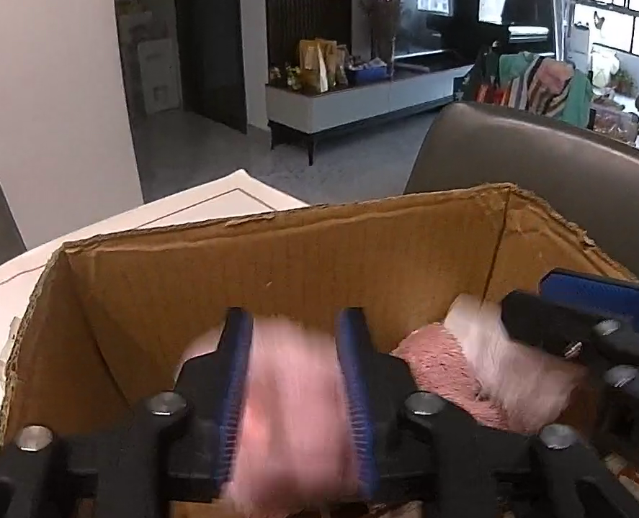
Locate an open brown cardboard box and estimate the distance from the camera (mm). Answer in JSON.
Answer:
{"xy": [271, 296], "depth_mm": 213}

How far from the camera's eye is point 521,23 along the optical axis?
3.638m

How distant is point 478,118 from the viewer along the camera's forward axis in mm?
437

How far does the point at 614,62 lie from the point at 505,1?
1844 mm

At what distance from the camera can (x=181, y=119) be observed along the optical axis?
3.122 meters

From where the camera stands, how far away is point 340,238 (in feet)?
0.674

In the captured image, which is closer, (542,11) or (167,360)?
(167,360)

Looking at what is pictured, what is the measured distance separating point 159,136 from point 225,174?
0.885 metres

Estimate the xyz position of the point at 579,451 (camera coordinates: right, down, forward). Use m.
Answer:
(0.051, 0.039, 0.070)

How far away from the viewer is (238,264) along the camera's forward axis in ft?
0.648

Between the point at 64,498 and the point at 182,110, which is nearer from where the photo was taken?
the point at 64,498

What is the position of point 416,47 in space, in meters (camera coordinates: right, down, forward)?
(0.734, -1.543, 2.947)

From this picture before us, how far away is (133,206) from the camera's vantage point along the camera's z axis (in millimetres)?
1359

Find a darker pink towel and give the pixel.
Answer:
(444, 375)

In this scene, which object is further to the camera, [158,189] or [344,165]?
[344,165]

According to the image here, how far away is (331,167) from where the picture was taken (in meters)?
2.392

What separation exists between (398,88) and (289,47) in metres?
0.708

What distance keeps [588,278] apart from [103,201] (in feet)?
4.557

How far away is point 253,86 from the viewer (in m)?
2.557
